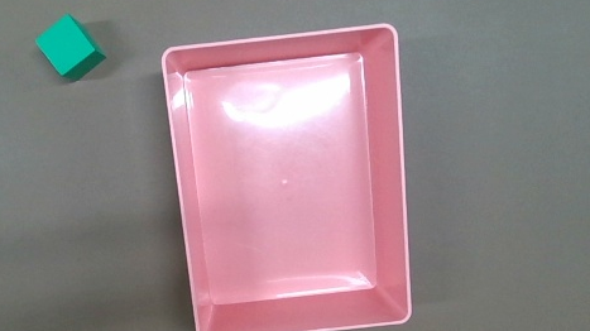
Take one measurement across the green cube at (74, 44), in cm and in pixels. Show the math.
Real size ≈ 5.4 cm
Edge pixels: (51, 63), (89, 33)
Apparent size = √((89 − 51)² + (63 − 33)²) = 48 px
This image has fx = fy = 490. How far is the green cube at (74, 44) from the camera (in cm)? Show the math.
Depth = focal length × real size ÷ apparent size = 490 × 5.4 ÷ 48 = 55.1 cm
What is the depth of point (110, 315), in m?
0.648
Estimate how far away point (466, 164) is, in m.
0.611
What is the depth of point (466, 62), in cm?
58.8
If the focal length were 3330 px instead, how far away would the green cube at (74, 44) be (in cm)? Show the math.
Depth = focal length × real size ÷ apparent size = 3330 × 5.4 ÷ 48 = 374.6 cm
